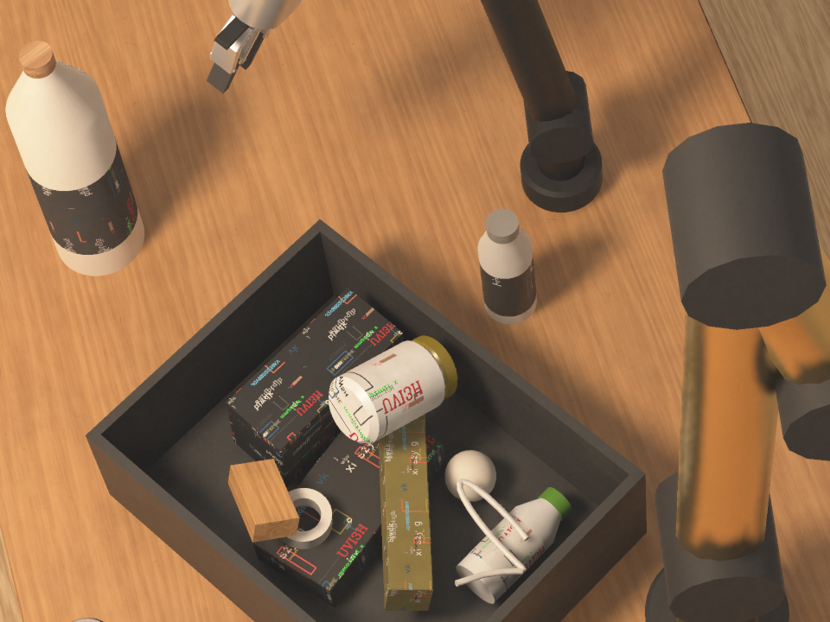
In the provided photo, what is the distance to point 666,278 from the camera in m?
2.57

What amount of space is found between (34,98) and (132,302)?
28.3 centimetres

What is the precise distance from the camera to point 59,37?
2.78 metres

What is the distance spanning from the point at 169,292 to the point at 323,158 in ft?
0.68

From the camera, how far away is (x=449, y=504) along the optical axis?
2.47m

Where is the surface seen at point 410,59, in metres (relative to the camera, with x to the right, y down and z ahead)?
(-0.005, -0.255, 2.726)

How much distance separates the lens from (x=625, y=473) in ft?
7.69

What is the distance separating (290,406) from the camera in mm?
2431

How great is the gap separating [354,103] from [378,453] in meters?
0.42

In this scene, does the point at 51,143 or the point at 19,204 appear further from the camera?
the point at 19,204

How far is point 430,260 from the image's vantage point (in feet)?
8.54

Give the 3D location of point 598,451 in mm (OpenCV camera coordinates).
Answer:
(161, 123, 2354)

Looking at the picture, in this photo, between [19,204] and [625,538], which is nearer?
[625,538]

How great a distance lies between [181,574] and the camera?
2.46 meters

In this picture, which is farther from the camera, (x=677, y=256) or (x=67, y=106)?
(x=67, y=106)

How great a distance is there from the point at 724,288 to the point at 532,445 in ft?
2.35

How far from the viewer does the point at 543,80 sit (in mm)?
2450
